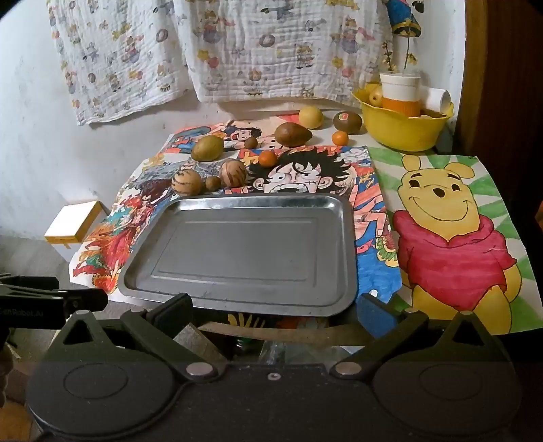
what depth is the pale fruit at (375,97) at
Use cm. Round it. Maybe 46 cm.
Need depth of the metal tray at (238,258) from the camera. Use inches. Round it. Somewhere near 13 in.
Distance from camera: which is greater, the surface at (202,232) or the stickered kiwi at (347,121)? The stickered kiwi at (347,121) is deeper.
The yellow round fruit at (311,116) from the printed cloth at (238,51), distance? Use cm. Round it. approx 23 cm
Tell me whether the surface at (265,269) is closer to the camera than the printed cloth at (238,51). yes
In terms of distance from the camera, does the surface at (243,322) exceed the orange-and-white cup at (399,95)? no
